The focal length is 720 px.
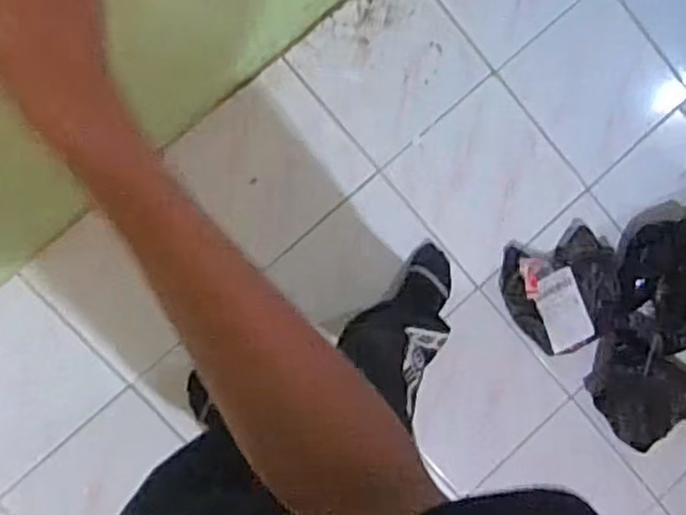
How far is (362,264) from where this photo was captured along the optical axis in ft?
4.494

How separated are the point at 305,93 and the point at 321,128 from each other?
0.230 ft

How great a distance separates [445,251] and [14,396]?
0.816m

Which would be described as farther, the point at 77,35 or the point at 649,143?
the point at 649,143

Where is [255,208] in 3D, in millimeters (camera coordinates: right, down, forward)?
(-154, -89, 1340)

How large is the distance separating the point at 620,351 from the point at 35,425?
3.602 ft

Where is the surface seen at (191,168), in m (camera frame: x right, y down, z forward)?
(-0.258, -0.155, 1.294)

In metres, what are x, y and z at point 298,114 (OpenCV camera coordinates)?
(-0.077, -0.264, 1.352)

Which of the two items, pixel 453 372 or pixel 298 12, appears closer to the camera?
pixel 298 12

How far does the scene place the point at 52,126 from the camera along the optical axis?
28.6 cm

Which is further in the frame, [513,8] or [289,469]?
[513,8]

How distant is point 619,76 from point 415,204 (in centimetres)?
48.1

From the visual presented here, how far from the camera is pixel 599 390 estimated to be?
1.399 m

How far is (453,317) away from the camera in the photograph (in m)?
1.404

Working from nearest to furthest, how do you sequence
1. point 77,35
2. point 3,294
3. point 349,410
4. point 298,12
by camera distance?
point 77,35 → point 349,410 → point 298,12 → point 3,294

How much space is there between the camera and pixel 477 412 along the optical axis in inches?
56.11

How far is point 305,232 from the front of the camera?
4.462 ft

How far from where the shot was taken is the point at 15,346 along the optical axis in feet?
4.420

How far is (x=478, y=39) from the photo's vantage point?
138.9cm

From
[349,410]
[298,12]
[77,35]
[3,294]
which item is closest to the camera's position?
[77,35]

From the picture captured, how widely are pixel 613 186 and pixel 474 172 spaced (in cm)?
28.4

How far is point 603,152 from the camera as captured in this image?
1.392 m

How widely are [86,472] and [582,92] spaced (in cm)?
117.7
